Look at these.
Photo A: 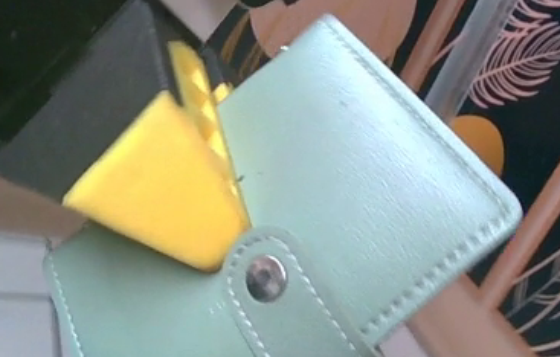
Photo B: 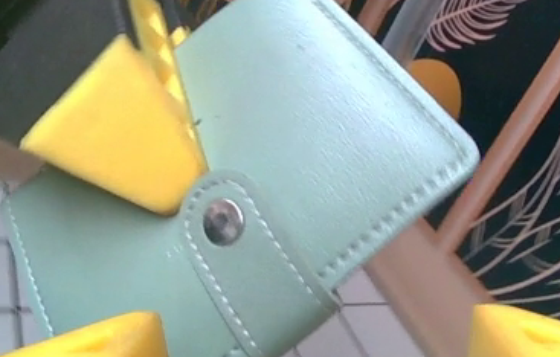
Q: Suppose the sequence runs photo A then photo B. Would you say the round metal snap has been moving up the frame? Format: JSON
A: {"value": "yes"}
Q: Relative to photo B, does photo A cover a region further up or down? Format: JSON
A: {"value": "up"}
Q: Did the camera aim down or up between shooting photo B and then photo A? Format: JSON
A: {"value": "up"}
